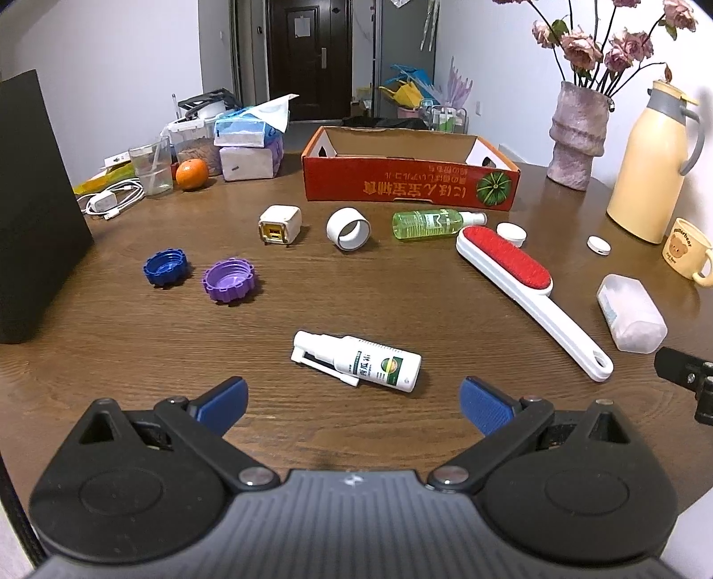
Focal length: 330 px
For this image, determine the depth of the surface at (192, 206). (in cm) A rough figure will do. Use a full sentence.

Looking through the camera, the surface at (192, 206) is about 50 cm away.

Tell me by how much the surface at (244, 22) is farther from the camera than the surface at (205, 369). (in cm) A rough figure will do. Use a full sentence.

Compared with the surface at (205, 369), the surface at (244, 22) is farther from the lens by 253 cm.

The surface at (449, 443) closer than 40 cm to the lens? (yes/no)

yes

Distance of the surface at (233, 385) from the lens in cm? A rough figure will do. Use a full sentence.

The surface at (233, 385) has a depth from the camera of 12 cm.

Of the surface at (461, 234) and the surface at (207, 43), which sits deeper in the scene? Use a full sentence.

In this photo, of the surface at (461, 234) and the surface at (207, 43), the more distant one is the surface at (207, 43).

